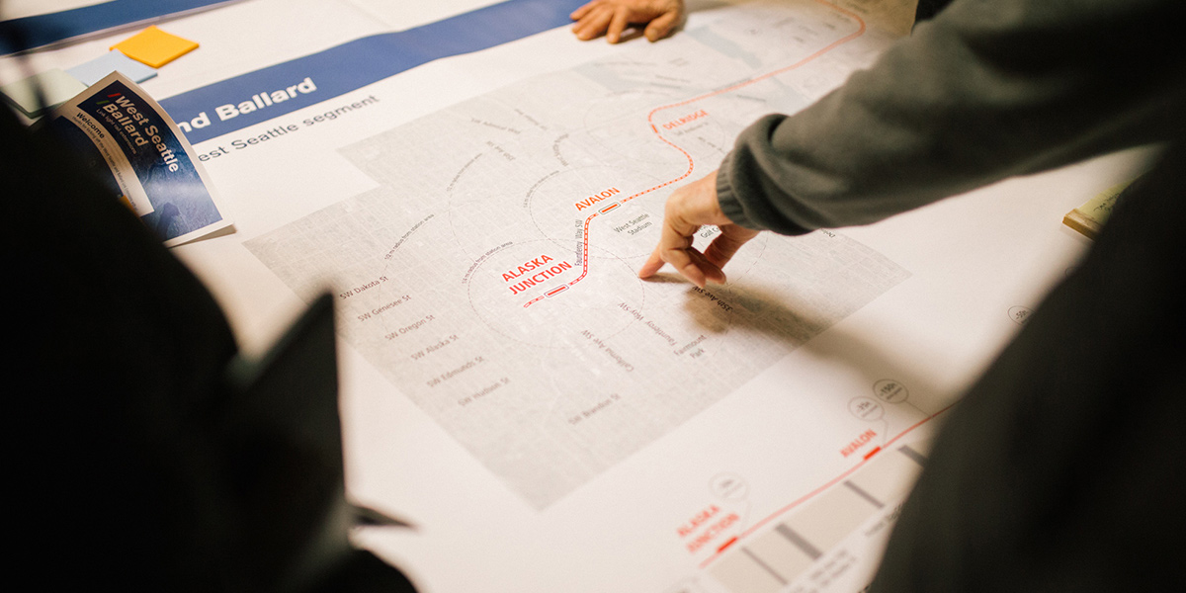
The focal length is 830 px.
range the yellow sticky note at pixel 154,46 to point 884,191 = 75 cm
further back: point 884,191 or point 302,38 = point 302,38
nearest pick (the yellow sticky note at pixel 154,46, point 525,208) = point 525,208
depth to point 1128,445 = 30 cm
